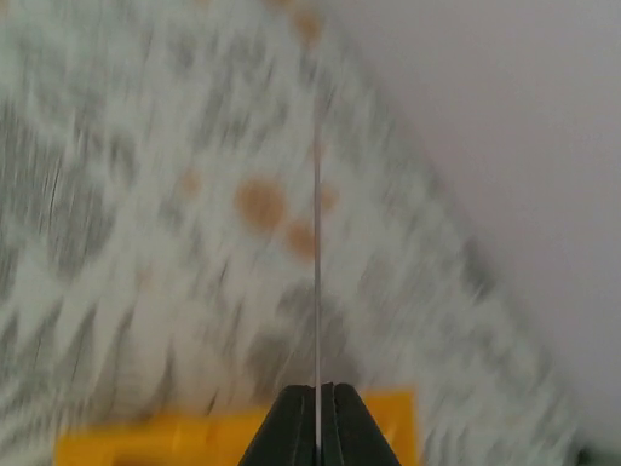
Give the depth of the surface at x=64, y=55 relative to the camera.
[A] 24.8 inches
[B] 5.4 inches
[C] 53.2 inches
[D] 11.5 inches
[D] 11.5 inches
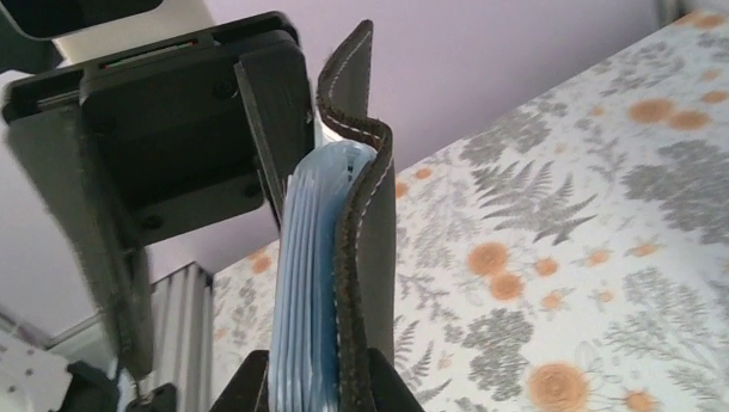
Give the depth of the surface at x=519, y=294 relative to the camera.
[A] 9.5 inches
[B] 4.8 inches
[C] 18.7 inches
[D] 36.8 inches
[C] 18.7 inches
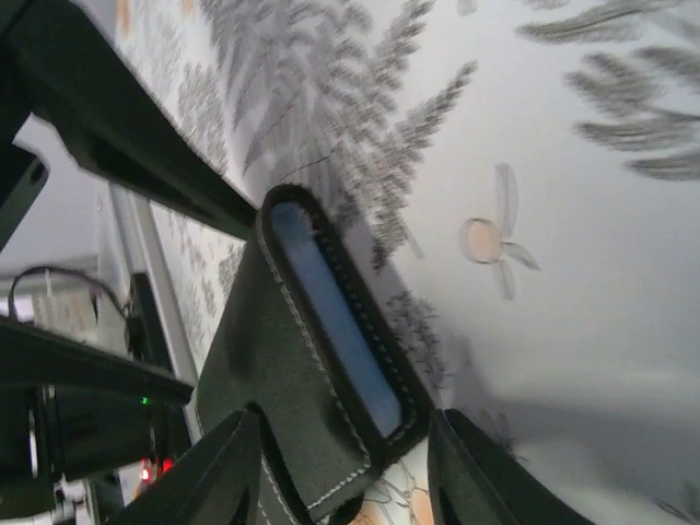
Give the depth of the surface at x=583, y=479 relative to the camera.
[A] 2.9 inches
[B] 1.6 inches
[A] 2.9 inches
